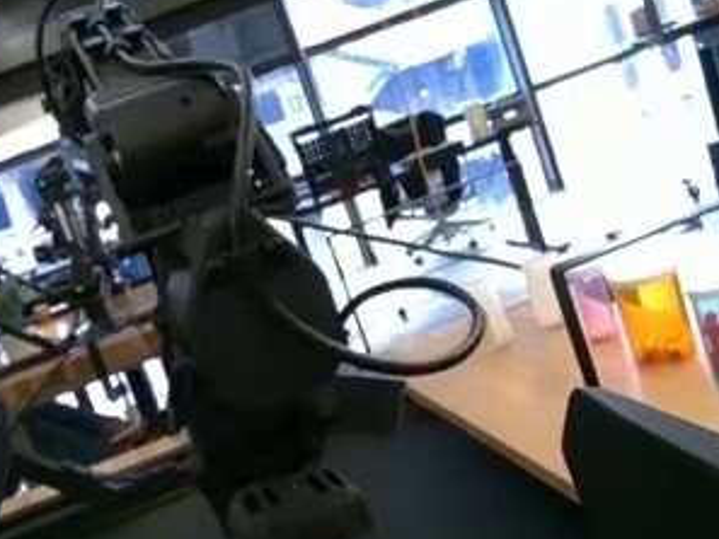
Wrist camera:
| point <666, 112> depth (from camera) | 450.5 centimeters |
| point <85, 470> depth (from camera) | 75.4 centimeters |
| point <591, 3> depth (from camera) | 452.0 centimeters |
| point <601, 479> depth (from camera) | 10.5 centimeters |
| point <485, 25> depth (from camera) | 450.2 centimeters |
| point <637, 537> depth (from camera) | 9.8 centimeters |
